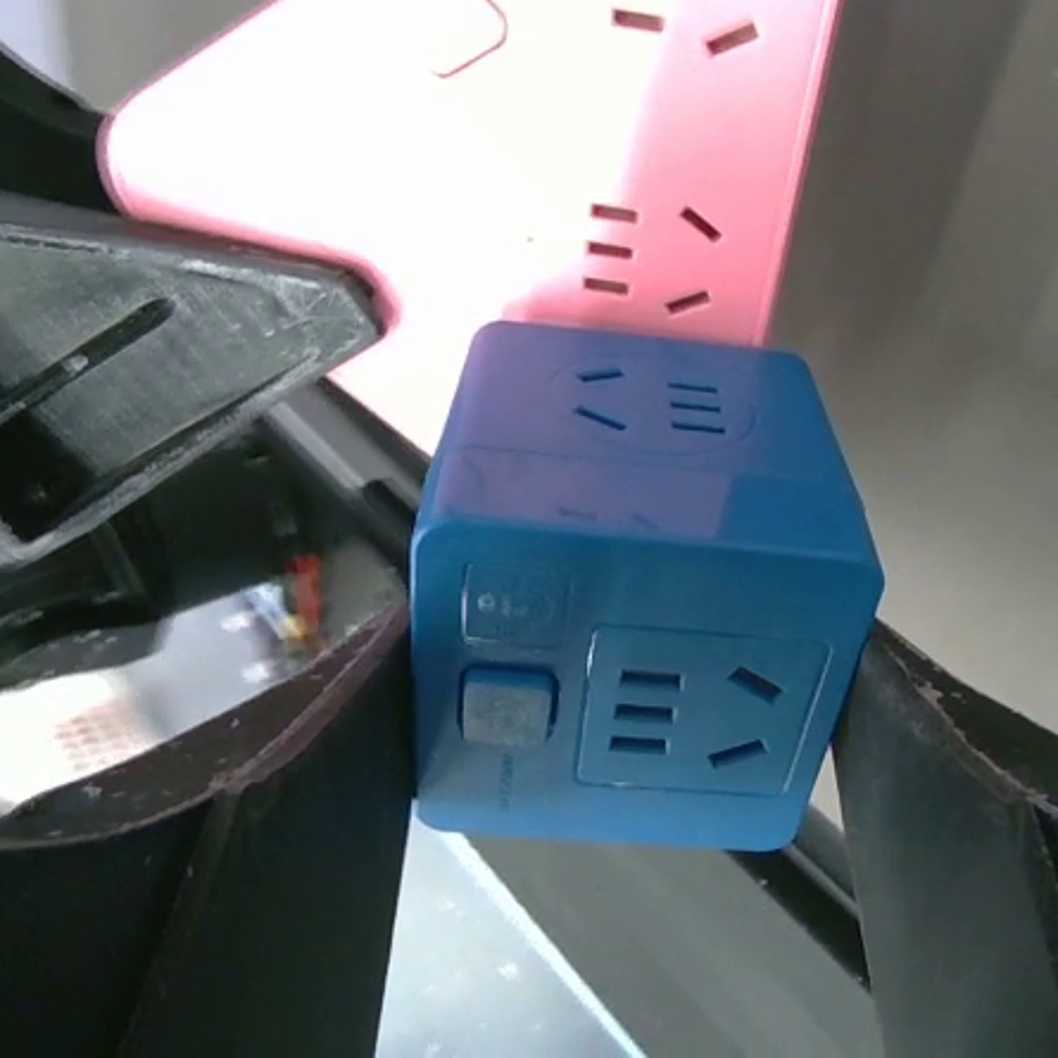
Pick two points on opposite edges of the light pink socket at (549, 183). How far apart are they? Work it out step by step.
True size ≈ 11.6 cm
Opposite edges: (110, 183), (797, 183)
Size in the image = 797 - 110 = 687 px
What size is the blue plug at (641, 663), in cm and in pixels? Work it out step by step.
True size ≈ 7.7 cm
Opposite edges: (630, 840), (662, 337)
Size in the image = sqrt((662 - 630)^2 + (840 - 337)^2) = 504 px
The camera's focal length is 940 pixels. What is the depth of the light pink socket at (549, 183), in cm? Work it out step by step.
Depth = focal length * true size / size in the image = 940 * 11.6 / 687 = 15.9 cm
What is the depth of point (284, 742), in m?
0.088
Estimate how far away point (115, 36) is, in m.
0.419
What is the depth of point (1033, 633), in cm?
20.0
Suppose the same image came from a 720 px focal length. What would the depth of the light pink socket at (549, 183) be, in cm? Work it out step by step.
Depth = focal length * true size / size in the image = 720 * 11.6 / 687 = 12.2 cm
